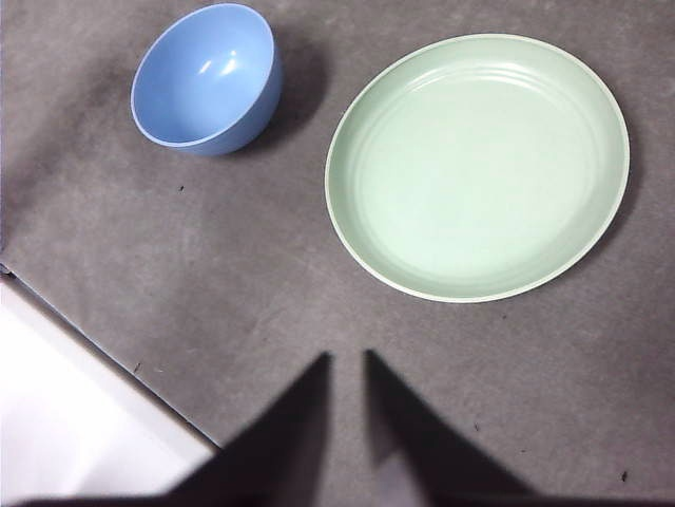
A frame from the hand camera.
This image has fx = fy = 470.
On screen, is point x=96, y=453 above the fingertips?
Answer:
No
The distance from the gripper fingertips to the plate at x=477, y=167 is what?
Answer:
About 26 centimetres
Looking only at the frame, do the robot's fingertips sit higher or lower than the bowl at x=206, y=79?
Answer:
Lower
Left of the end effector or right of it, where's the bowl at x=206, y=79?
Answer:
Left
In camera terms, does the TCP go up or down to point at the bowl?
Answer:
Up
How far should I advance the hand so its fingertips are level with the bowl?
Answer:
About 37 centimetres
